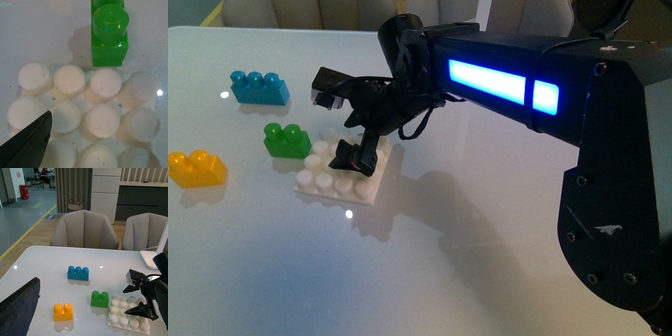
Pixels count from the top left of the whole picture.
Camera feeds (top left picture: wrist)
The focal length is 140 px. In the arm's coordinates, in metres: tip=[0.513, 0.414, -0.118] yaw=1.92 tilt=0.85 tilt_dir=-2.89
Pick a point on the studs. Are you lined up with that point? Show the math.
Studs: at (102, 119)
Going straight down, the gripper lands at: (107, 118)
Gap right in the picture ≈ -0.004 m
Gap up in the picture ≈ -0.001 m
Picture right, in the arm's axes = (cos(yaw), sin(yaw)) = (cos(1.92), sin(1.92)) = (-0.342, 0.940)
Picture up, in the arm's axes = (-sin(yaw), cos(yaw)) = (-0.940, -0.342)
Move = gap right * picture right + gap up * picture up = -0.004 * (-0.342, 0.940) + (-0.001) * (-0.940, -0.342) = (0.002, -0.003) m
New position = tip + move = (0.513, 0.414) + (0.002, -0.003) = (0.515, 0.411) m
Distance to move = sqrt(0.002^2 + (-0.003)^2) = 0.004 m
Lined up (within 0.02 m)? 0.004 < 0.02, so yes
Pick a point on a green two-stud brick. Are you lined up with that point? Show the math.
Green two-stud brick: at (109, 35)
Going straight down, the gripper lands at: (107, 118)
Gap right in the picture ≈ -0.002 m
Gap up in the picture ≈ 0.061 m
Picture right, in the arm's axes = (cos(yaw), sin(yaw)) = (cos(1.92), sin(1.92)) = (-0.342, 0.940)
Picture up, in the arm's axes = (-sin(yaw), cos(yaw)) = (-0.940, -0.342)
Move = gap right * picture right + gap up * picture up = -0.002 * (-0.342, 0.940) + 0.061 * (-0.940, -0.342) = (-0.057, -0.023) m
New position = tip + move = (0.513, 0.414) + (-0.057, -0.023) = (0.456, 0.391) m
Distance to move = sqrt((-0.057)^2 + (-0.023)^2) = 0.061 m
Lined up (within 0.02 m)? 0.061 >= 0.02, so no
